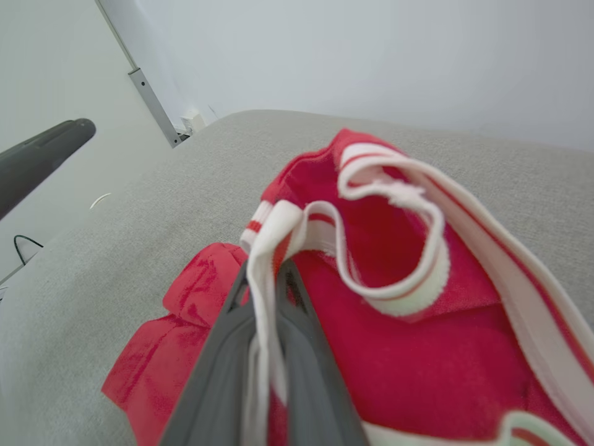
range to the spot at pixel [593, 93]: 0.436 metres
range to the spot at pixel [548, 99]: 0.475 metres
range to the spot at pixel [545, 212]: 0.193 metres
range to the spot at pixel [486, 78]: 0.512 metres
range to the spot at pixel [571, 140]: 0.485 metres
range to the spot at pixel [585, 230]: 0.175 metres
